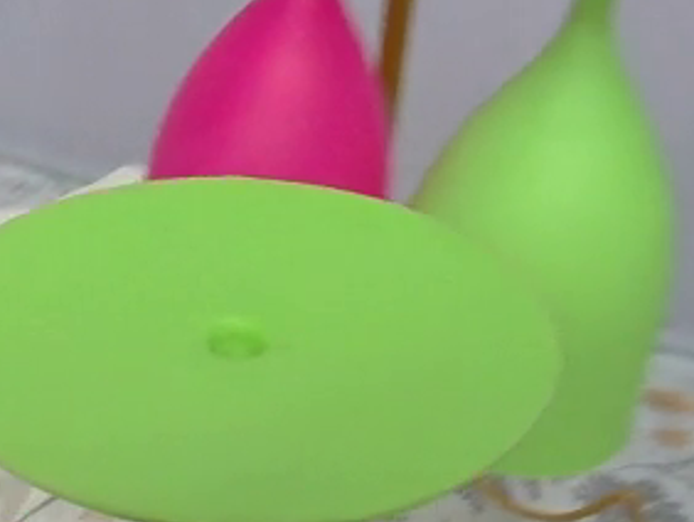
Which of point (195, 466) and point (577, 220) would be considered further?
point (577, 220)

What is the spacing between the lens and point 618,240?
25.7 centimetres

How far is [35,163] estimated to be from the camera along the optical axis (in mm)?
832

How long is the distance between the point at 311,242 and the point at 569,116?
0.14 m

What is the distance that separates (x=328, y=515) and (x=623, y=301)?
18.7cm

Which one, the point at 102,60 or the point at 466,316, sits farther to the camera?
the point at 102,60

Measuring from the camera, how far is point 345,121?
28.6cm

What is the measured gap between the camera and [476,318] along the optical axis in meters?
0.12

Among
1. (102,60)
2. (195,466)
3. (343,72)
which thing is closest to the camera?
(195,466)

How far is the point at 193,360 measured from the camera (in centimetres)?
10.8

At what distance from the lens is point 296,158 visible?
0.28 metres

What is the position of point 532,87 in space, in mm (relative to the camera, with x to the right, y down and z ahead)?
(47, -44, 264)

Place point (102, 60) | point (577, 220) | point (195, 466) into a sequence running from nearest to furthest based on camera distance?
point (195, 466) → point (577, 220) → point (102, 60)

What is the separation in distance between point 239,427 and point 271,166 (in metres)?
0.19

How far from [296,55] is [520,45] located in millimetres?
420

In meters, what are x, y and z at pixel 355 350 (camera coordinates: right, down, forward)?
(0.001, 0.010, 0.112)

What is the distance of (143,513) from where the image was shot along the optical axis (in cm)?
8.6

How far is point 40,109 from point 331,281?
0.76 metres

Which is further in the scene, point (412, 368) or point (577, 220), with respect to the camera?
point (577, 220)

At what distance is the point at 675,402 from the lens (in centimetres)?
63.2

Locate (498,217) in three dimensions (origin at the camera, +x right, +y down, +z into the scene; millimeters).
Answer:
(38, -10, 259)

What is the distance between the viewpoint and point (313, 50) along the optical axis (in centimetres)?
28.3

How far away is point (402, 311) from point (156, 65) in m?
0.69
